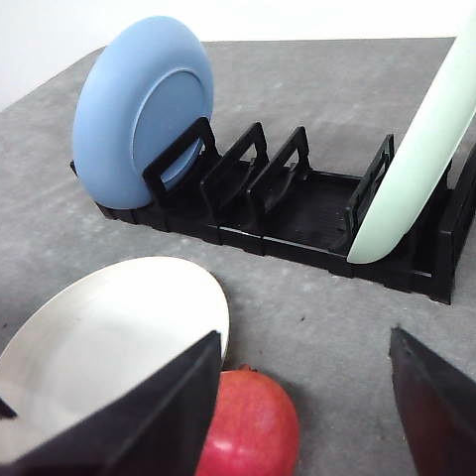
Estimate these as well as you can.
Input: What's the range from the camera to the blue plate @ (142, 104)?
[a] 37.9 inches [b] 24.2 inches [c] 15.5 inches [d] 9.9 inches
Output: c
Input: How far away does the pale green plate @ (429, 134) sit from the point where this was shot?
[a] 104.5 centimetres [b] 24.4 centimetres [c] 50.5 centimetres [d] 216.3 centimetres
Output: b
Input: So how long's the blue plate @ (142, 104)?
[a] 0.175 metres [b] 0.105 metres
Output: a
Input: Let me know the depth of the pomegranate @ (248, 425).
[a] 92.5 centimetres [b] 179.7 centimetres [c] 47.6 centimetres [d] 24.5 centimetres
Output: d
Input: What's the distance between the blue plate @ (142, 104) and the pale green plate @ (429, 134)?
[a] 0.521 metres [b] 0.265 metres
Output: b
